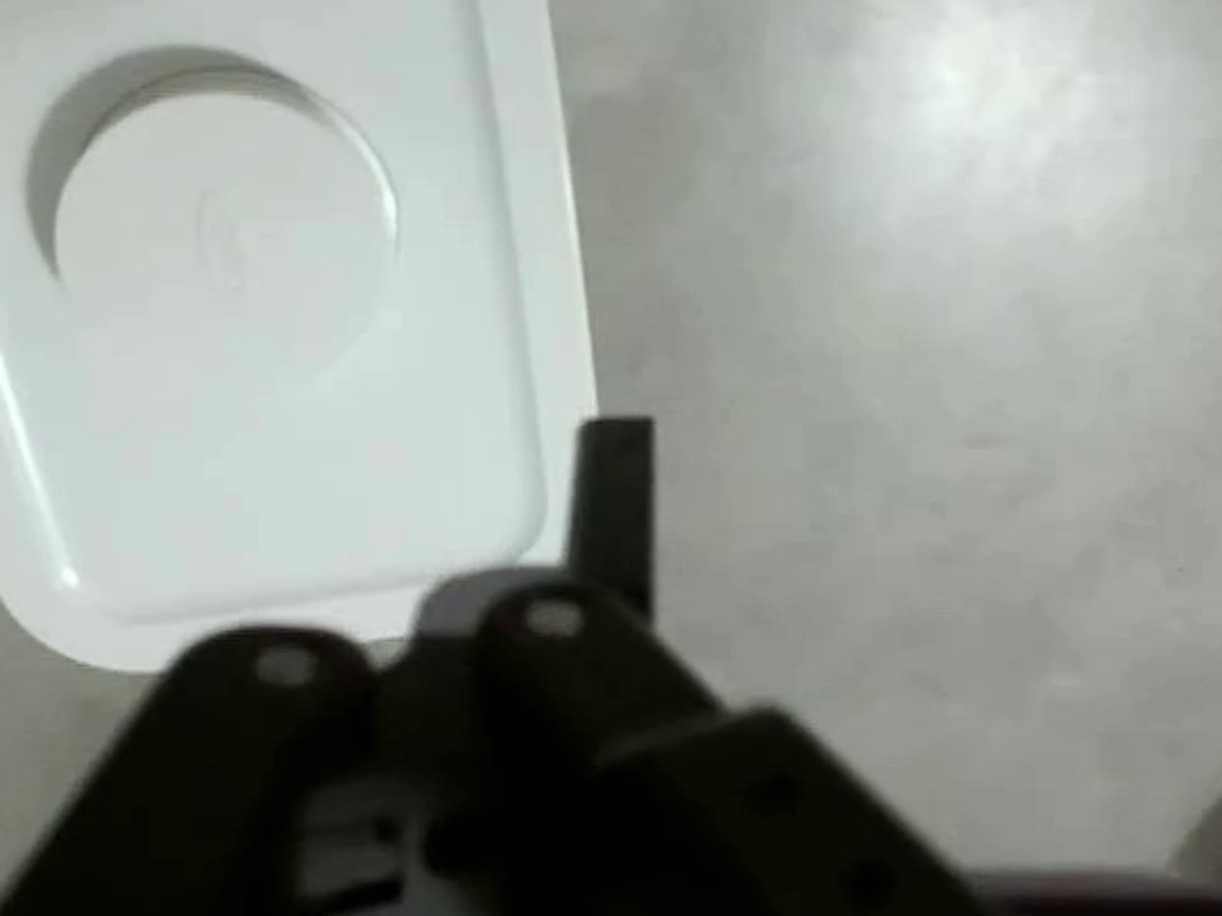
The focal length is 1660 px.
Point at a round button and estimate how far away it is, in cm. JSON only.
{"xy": [225, 193], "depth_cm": 24.5}
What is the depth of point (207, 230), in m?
0.247
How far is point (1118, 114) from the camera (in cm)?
44.7
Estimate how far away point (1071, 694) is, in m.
0.532
